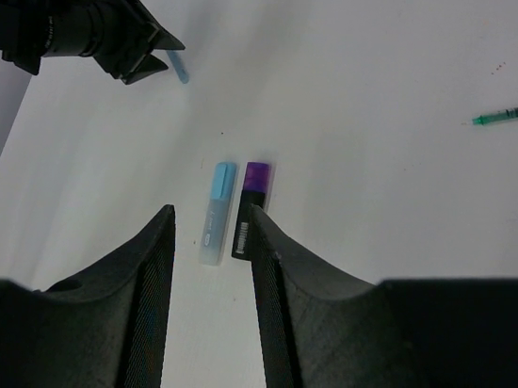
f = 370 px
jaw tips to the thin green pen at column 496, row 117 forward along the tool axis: 144 millimetres
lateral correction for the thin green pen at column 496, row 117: Right
